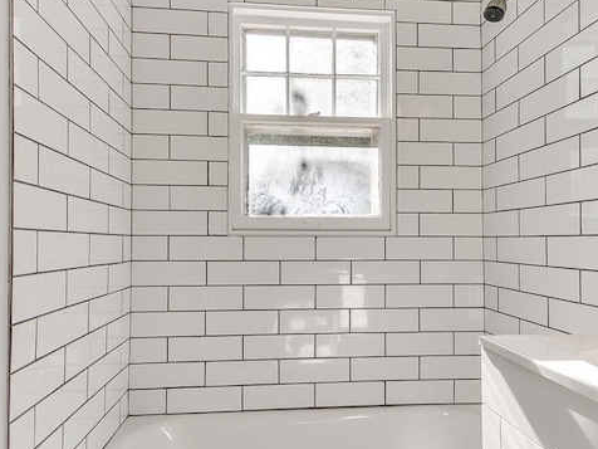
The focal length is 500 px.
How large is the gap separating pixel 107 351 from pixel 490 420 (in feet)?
4.30

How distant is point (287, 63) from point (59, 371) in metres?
1.55

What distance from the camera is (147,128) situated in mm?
2143

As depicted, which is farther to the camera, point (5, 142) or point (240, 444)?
point (240, 444)

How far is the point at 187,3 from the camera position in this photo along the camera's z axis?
2165 millimetres

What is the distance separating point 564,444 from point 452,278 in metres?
1.41

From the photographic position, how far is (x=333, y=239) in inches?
85.5

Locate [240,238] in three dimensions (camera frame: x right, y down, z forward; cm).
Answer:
(-25, 6, 215)

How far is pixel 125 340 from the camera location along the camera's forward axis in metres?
2.04

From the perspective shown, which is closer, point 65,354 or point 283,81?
point 65,354

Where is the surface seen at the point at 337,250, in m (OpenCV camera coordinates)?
(0.17, 0.12, 2.17)

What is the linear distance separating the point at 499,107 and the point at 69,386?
1868 mm

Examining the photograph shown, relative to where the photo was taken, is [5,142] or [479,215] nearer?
[5,142]

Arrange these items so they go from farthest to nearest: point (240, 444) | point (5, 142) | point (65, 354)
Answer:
point (240, 444), point (65, 354), point (5, 142)

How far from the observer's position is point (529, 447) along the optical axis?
92 cm

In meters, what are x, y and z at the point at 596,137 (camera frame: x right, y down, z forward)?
(0.89, -0.26, 1.43)

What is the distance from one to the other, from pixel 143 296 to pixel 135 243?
223mm

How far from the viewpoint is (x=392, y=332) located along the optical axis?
217cm

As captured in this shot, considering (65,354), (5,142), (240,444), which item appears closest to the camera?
(5,142)

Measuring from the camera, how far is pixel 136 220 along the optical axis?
6.98 feet

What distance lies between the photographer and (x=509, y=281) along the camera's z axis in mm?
1960

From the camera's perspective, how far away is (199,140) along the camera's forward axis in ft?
7.07

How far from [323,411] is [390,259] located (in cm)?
71
